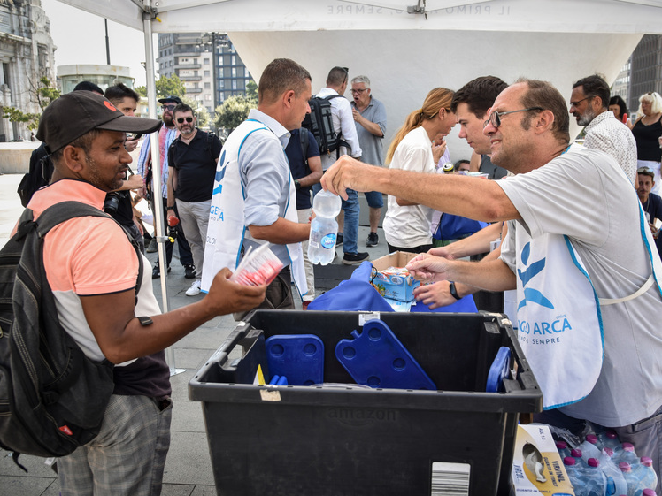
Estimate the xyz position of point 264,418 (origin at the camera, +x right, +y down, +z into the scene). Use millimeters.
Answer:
(-149, 381, 1155)

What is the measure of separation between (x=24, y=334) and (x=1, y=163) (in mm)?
29971

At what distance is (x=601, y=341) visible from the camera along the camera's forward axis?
5.44 feet

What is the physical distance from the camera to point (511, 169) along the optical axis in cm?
197

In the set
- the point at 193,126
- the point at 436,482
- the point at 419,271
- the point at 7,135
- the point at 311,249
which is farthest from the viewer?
the point at 7,135

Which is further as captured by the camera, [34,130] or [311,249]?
[34,130]

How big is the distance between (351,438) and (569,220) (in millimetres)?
970

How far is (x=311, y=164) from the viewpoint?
18.3ft

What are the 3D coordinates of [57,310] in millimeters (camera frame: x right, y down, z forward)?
(-796, 182, 1507)

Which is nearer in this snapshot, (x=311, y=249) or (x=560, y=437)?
(x=560, y=437)

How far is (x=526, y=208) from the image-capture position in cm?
157

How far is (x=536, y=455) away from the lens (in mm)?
1628

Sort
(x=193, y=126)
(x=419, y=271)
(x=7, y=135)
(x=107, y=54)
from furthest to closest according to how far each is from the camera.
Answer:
(x=7, y=135)
(x=107, y=54)
(x=193, y=126)
(x=419, y=271)

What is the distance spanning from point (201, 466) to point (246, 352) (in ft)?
6.55

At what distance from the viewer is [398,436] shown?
112 cm

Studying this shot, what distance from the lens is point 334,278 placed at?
6.74 metres

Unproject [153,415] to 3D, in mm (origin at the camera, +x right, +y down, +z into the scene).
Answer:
(-619, 587, 1808)

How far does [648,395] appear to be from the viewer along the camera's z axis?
1.72 m

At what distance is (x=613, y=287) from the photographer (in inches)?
67.1

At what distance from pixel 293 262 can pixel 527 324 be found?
1453 mm

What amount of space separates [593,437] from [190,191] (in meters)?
5.39

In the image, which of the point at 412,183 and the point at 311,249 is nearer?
the point at 412,183

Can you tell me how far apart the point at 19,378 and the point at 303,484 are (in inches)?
33.7
